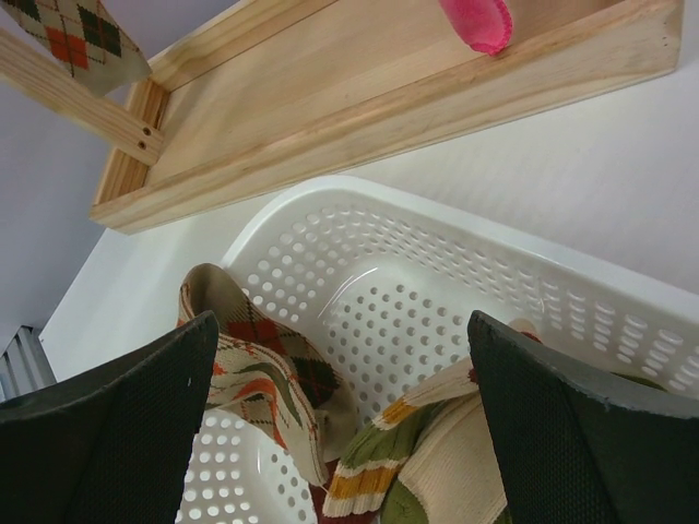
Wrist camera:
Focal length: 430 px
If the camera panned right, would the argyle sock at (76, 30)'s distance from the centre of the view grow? yes
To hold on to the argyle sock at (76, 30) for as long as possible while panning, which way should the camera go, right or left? left
